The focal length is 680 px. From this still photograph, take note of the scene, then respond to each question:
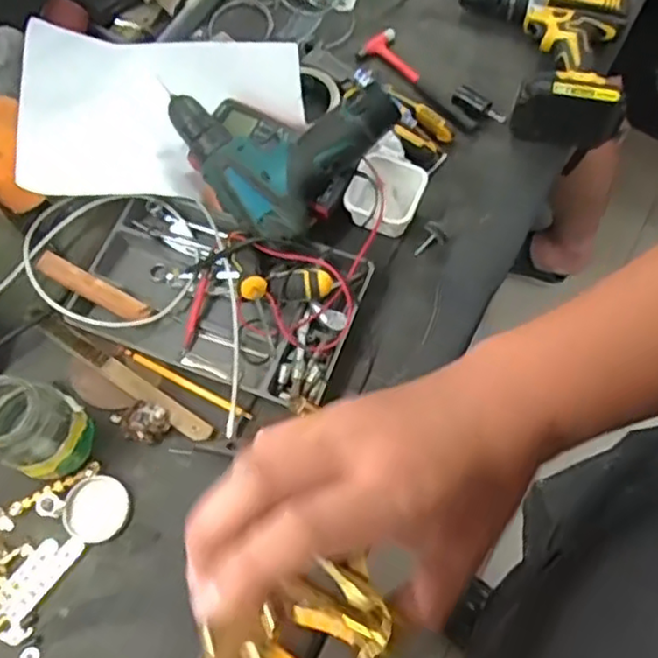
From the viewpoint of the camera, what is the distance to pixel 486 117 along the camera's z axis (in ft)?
2.554

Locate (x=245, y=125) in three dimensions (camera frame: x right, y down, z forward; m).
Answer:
(-0.090, -0.220, 0.738)

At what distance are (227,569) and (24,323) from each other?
0.535 metres

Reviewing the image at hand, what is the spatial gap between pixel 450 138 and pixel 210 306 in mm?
330

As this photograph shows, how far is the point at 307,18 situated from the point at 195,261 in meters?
0.370

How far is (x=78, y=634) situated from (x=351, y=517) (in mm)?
451

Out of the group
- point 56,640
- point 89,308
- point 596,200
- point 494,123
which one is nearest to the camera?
point 56,640

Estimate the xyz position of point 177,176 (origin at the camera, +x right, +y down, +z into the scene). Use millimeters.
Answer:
(-162, -163, 727)

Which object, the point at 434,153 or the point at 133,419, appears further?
the point at 434,153

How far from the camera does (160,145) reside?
729 mm

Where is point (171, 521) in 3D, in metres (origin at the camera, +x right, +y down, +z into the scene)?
(-0.145, 0.178, 0.629)

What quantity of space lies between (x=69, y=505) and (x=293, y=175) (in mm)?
377

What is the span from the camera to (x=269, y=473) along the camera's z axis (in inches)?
10.81

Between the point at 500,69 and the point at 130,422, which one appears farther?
the point at 500,69

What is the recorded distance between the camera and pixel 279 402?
648 millimetres

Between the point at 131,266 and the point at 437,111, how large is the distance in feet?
1.256

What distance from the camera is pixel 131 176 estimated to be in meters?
0.711

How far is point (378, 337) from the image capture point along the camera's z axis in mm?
712

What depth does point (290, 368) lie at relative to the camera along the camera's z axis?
2.157ft

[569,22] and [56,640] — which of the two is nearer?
[56,640]

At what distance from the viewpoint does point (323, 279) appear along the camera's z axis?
667mm

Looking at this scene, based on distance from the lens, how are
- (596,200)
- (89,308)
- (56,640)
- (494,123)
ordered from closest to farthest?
(56,640) < (89,308) < (494,123) < (596,200)

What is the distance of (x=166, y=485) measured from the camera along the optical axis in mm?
639
